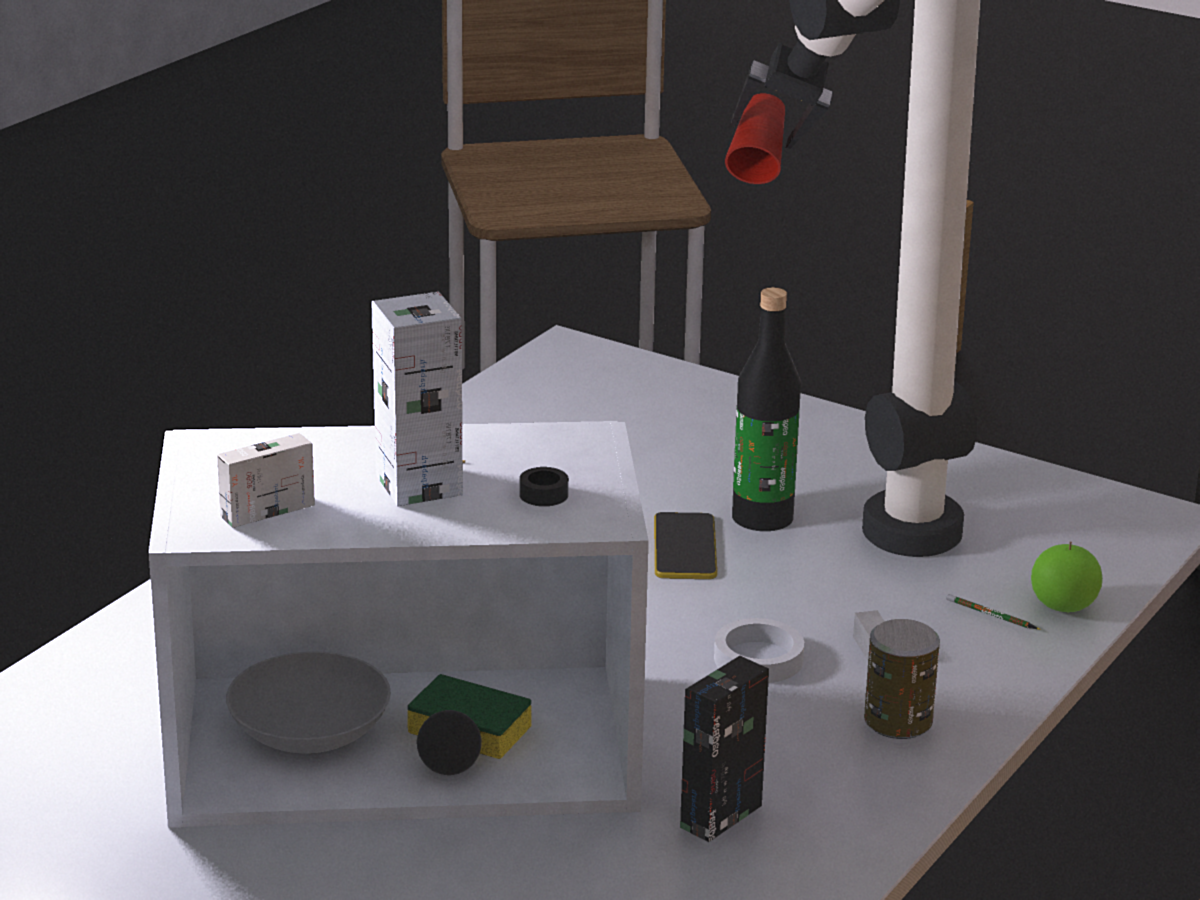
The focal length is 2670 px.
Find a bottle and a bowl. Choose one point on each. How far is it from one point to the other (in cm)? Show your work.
Bottle: at (767, 426), depth ≈ 318.9 cm
Bowl: at (308, 700), depth ≈ 285.8 cm
Offset in the image plane ≈ 59.2 cm
Depth offset = 318.9 - 285.8 = 33.1 cm
Distance = √(offset in the image plane² + depth offset²) = √(59.2² + 33.1²) = 67.8 cm
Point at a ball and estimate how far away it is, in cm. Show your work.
Location: (449, 742)
Edge pixels: (417, 742), (481, 742)
Span in pixels = 481 - 417 = 64 px
Actual span ≈ 6.5 cm
Distance = focal length · actual span / span in pixels = 2670 · 6.5 / 64 = 271.2 cm
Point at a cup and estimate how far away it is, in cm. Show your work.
Location: (758, 141)
Edge pixels: (751, 182), (758, 94)
Span in pixels = √((758 - 751)² + (182 - 94)²) = 88 px
Actual span ≈ 11.3 cm
Distance = focal length · actual span / span in pixels = 2670 · 11.3 / 88 = 342.9 cm
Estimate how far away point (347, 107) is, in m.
6.572
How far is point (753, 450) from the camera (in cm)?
320.8
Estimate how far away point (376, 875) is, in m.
2.618
